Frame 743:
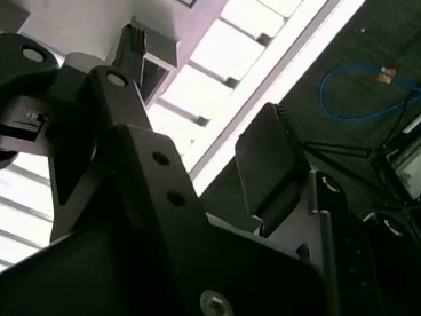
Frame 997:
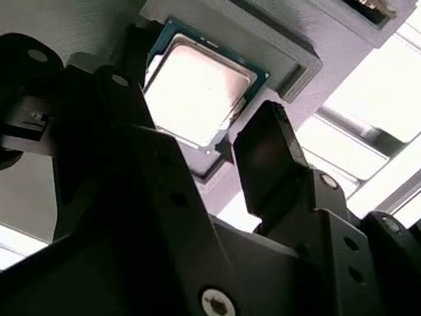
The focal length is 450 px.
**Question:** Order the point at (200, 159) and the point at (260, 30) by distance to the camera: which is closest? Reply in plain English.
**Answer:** Between the point at (260, 30) and the point at (200, 159), the nearer to the camera turns out to be the point at (260, 30).

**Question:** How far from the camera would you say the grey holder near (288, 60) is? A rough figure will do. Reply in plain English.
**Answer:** From the lens, the grey holder near (288, 60) is about 145 mm away.

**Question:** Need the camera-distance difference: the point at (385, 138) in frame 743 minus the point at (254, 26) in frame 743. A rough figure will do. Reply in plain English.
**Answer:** The extra depth of the point at (385, 138) in frame 743 over the point at (254, 26) in frame 743 is 1156 mm.

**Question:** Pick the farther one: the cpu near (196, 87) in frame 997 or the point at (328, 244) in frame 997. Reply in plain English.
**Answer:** Between the cpu near (196, 87) in frame 997 and the point at (328, 244) in frame 997, the greater distance from the camera belongs to the cpu near (196, 87) in frame 997.

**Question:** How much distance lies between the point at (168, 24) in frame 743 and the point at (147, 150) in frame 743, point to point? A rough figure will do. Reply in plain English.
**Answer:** The point at (168, 24) in frame 743 and the point at (147, 150) in frame 743 sit about 224 mm from each other.

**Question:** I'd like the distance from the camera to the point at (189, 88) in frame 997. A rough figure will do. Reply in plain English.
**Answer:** The point at (189, 88) in frame 997 lies at roughly 144 mm from the camera.

